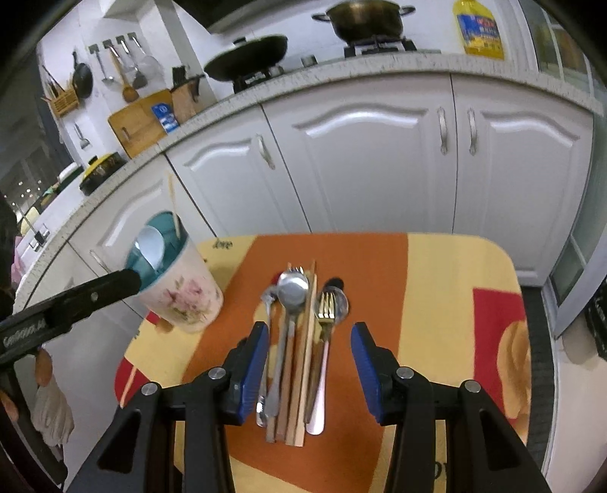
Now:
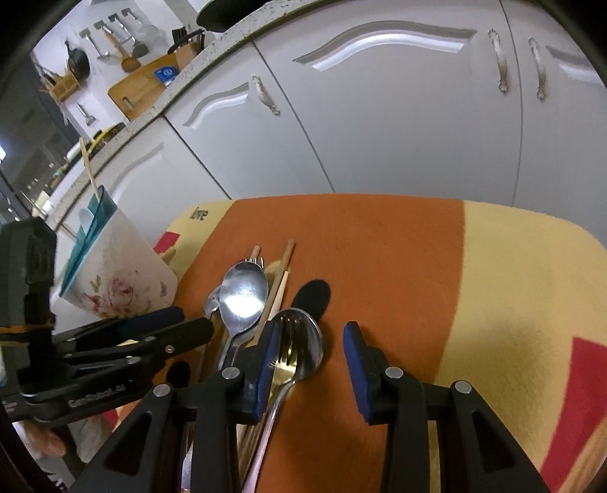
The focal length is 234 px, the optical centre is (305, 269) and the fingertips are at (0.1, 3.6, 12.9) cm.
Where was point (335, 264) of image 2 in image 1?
[342, 270]
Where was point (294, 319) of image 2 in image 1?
[329, 292]
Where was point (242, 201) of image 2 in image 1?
[263, 237]
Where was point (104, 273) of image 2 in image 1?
[186, 275]
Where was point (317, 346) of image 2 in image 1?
[344, 304]
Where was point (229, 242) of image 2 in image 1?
[259, 264]
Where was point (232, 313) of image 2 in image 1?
[289, 299]
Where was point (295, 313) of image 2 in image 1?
[329, 288]
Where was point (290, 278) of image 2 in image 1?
[318, 277]
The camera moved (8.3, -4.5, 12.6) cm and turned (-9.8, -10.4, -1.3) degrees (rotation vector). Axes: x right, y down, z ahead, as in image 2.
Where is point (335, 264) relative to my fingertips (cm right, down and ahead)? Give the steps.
In image 1: (342, 270)
Lens distortion: small
Corrected for the turn = (342, 270) rotated by (9.8, 10.4, 1.3) degrees = (389, 230)
Shift in x = 389 - 335 = 54 px
Pixels from centre = 389 - 305 = 84 px
Depth = (focal length × move right - pixels from centre × move ahead) / shift = (234 × 8.3 - 84 × 12.6) / 54 = (1942.2 - 1058.4) / 54 = 883.8 / 54 = 16.4 cm
Right of the camera = (x - centre x) × depth / focal length = (335 - 305) × 16.4 / 234 = 2.1 cm
Down from the camera = (y - centre y) × depth / focal length = (264 - 269) × 16.4 / 234 = -0.4 cm
From the fingertips = (right, down, depth) - fingertips = (2.1, -0.4, 16.4) - (0.1, 3.6, 12.9) = (2.0, -4.0, 3.5) cm
Would closing now pinch that exact spot? no
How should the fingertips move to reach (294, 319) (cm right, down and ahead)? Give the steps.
In image 1: (329, 292)
Lens distortion: small
Corrected for the turn = (329, 292) rotated by (9.8, 10.4, 1.3) degrees = (373, 253)
Shift in x = 373 - 294 = 79 px
Pixels from centre = 373 - 305 = 68 px
Depth = (focal length × move right - pixels from centre × move ahead) / shift = (234 × 8.3 - 68 × 12.6) / 79 = (1942.2 - 856.8) / 79 = 1085.4 / 79 = 13.7 cm
Right of the camera = (x - centre x) × depth / focal length = (294 - 305) × 13.7 / 234 = -0.6 cm
Down from the camera = (y - centre y) × depth / focal length = (319 - 269) × 13.7 / 234 = 2.9 cm
From the fingertips = (right, down, depth) - fingertips = (-0.6, 2.9, 13.7) - (0.1, 3.6, 12.9) = (-0.7, -0.7, 0.8) cm
Would closing now pinch that exact spot? maybe
